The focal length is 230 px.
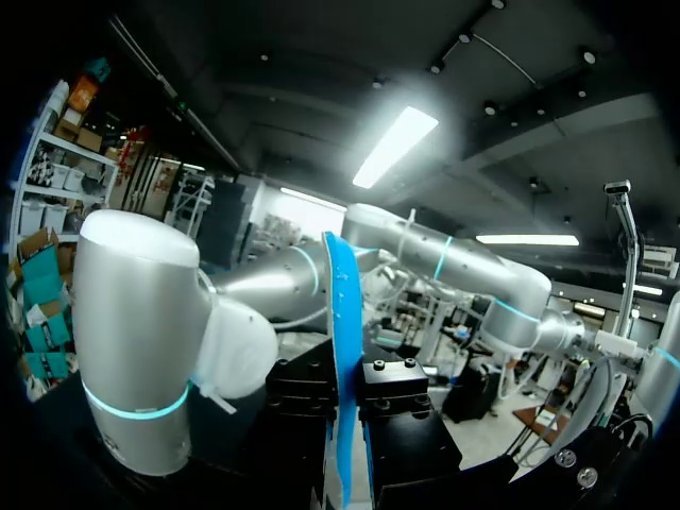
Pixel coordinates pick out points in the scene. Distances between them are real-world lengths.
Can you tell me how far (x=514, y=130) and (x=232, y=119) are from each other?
4.170 metres

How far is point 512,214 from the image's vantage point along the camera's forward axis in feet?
9.570

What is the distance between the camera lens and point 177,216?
3.247 m

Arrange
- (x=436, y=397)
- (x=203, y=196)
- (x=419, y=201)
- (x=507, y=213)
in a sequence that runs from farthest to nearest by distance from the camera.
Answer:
(x=419, y=201), (x=203, y=196), (x=507, y=213), (x=436, y=397)

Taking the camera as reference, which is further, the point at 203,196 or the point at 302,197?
the point at 302,197

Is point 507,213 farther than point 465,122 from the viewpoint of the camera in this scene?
Yes

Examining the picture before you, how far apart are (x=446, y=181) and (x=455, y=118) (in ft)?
3.791

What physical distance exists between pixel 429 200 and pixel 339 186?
74.86 inches

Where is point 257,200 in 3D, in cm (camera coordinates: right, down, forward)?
(-191.5, -131.5, 449.5)

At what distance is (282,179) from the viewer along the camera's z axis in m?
4.465

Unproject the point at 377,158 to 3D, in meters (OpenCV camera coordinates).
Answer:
(0.359, -1.155, 2.347)

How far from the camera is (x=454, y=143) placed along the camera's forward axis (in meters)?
2.205

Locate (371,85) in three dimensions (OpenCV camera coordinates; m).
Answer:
(0.269, -1.860, 1.841)

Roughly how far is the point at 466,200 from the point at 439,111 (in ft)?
6.205

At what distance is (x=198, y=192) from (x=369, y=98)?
331.1cm

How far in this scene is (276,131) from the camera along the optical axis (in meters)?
3.338

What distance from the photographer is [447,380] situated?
1927mm

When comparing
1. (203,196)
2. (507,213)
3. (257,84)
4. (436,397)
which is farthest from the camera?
(203,196)

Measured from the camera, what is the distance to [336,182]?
15.105 ft

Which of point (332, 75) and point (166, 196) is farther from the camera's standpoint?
point (166, 196)

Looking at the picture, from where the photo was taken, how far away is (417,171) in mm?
3087

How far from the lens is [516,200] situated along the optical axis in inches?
95.35

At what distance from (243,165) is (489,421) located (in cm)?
591.8
